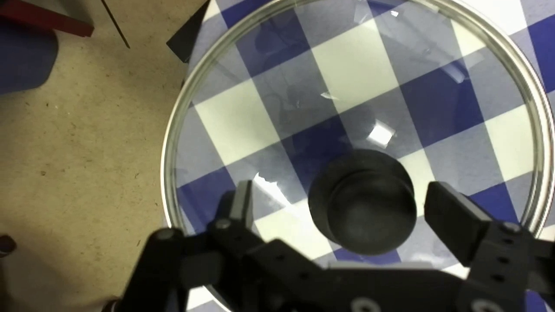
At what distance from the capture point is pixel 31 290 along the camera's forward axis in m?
1.189

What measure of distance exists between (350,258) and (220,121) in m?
0.134

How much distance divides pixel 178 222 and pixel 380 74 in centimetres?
16.7

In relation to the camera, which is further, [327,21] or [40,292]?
[40,292]

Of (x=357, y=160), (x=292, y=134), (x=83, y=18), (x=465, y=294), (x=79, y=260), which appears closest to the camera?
(x=465, y=294)

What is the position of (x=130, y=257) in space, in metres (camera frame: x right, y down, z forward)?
(-0.532, 0.365, 1.144)

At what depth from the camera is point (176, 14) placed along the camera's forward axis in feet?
3.136

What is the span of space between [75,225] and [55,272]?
21.2 cm

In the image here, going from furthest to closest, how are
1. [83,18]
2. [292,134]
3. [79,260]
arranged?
[79,260] > [83,18] > [292,134]

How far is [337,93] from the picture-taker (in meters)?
0.202

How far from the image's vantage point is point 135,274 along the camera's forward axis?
0.090m

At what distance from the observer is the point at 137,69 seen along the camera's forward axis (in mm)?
1000

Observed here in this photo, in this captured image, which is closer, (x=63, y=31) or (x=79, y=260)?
(x=63, y=31)

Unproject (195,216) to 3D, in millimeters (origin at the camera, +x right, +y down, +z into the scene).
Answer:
(-59, 43, 226)

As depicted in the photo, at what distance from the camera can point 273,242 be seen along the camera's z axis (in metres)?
0.098

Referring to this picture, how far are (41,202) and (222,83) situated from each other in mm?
1215

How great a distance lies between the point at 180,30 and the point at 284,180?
0.839 metres

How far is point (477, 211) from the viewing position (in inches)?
5.10

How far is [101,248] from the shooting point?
1139 mm

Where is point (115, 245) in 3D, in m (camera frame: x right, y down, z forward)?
(-0.580, 0.319, 1.134)

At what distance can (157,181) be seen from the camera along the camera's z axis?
1081 millimetres

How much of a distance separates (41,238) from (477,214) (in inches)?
54.95

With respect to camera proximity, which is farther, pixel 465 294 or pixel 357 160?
pixel 357 160
